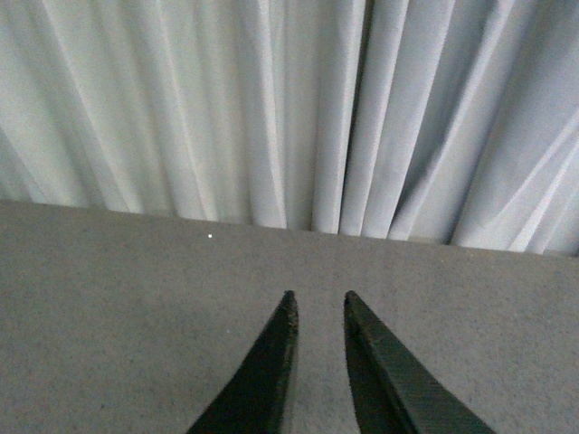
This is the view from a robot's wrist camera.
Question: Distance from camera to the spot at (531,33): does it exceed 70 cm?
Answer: no

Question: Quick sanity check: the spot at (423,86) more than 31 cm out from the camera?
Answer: yes

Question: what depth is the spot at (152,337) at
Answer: approximately 40.5 cm

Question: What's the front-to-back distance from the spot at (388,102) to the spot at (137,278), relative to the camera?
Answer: approximately 6.5 cm

